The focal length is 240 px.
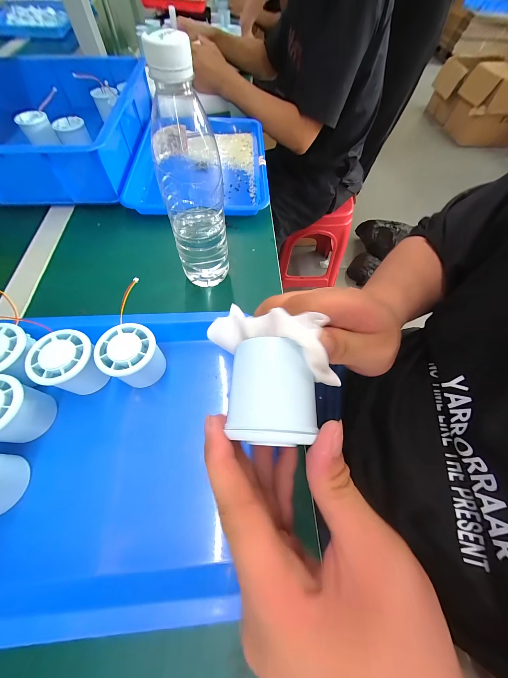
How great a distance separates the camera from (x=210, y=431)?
129 mm

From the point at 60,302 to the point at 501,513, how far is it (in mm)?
509

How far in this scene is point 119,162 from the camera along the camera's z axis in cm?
48.1

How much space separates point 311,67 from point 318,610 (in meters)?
0.927

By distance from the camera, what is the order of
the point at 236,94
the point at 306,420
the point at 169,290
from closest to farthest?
1. the point at 306,420
2. the point at 169,290
3. the point at 236,94

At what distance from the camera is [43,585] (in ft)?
0.591

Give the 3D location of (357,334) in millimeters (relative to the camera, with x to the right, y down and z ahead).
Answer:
(70, -3, 161)

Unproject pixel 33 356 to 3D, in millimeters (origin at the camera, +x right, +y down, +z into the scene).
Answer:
(-212, 17, 229)

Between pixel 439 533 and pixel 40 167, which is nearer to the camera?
pixel 439 533

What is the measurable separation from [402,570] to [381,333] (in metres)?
0.123

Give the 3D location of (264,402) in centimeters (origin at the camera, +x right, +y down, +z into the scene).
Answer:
(0.6, 3.4, 12.5)

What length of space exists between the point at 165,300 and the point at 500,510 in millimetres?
402

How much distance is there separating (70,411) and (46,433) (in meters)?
0.028

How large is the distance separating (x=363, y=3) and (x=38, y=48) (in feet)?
3.410

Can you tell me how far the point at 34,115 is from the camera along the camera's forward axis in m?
0.444

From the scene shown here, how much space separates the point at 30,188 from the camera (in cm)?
38.2

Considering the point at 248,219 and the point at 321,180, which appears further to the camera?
the point at 321,180

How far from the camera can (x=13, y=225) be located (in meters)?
0.420

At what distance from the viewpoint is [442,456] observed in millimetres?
232

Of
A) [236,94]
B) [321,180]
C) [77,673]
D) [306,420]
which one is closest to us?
[306,420]

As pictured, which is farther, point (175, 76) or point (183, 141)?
point (183, 141)

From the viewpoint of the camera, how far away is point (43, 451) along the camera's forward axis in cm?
24.1

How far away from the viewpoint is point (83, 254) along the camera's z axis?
14.30 inches
